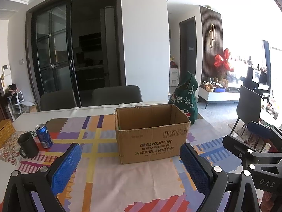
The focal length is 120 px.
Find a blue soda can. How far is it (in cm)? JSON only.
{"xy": [44, 136], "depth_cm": 42.0}
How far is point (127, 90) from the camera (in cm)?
87.6
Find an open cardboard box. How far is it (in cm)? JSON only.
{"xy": [151, 133], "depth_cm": 33.2}
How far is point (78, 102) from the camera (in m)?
1.69
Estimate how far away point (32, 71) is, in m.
1.36
